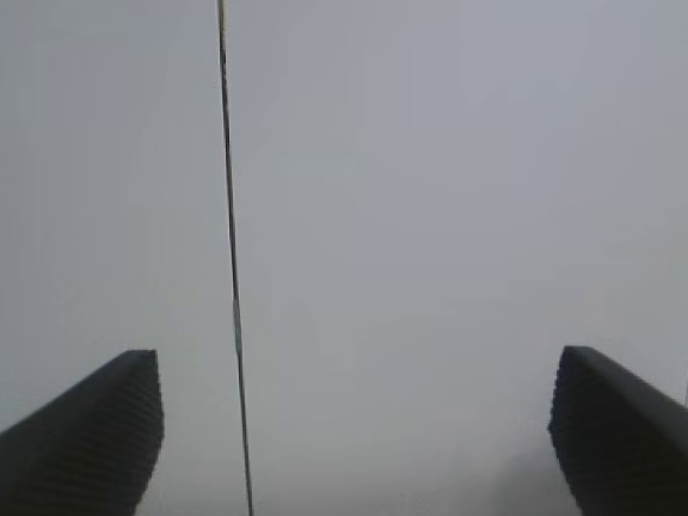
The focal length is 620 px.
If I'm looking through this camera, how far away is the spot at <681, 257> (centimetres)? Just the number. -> 53.5
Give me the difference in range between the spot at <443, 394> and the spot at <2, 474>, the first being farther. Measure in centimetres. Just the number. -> 46.0
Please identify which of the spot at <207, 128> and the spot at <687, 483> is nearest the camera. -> spot at <687, 483>
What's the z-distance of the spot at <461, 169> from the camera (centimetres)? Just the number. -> 49.0
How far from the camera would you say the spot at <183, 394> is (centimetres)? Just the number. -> 50.9
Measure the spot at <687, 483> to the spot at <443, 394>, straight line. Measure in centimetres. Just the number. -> 47.2
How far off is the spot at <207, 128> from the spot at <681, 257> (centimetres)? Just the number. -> 41.5
